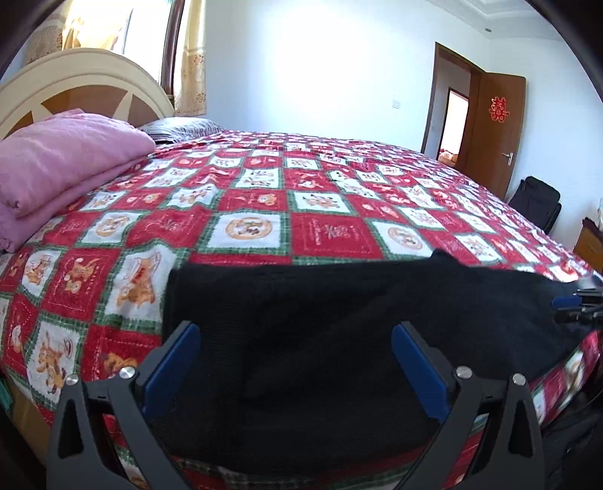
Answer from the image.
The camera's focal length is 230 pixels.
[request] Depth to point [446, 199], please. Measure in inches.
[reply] About 19.2 in from the camera.
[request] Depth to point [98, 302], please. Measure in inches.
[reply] About 5.9 in from the camera.
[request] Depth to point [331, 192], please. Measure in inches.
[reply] About 15.0 in from the camera.
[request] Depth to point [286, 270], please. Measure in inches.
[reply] About 6.7 in from the camera.
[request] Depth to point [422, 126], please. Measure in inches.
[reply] About 80.3 in from the camera.
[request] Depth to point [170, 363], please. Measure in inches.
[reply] About 3.0 in from the camera.
